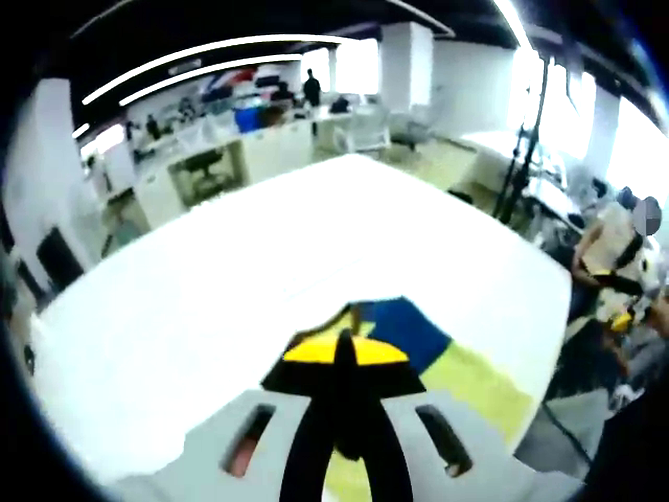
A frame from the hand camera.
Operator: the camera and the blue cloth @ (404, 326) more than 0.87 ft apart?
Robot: Yep
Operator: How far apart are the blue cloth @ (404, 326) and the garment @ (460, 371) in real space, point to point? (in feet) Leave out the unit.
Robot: 0.5
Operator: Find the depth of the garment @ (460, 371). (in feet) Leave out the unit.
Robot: 1.0
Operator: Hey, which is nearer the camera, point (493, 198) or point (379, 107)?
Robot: point (379, 107)
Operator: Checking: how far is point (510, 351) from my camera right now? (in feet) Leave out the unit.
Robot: 1.1
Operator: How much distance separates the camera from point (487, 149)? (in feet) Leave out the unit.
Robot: 5.4
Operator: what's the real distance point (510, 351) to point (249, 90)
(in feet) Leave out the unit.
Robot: 23.5
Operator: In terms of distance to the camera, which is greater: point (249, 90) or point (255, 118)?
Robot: point (249, 90)
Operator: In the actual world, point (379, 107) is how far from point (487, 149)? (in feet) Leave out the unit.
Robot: 3.8
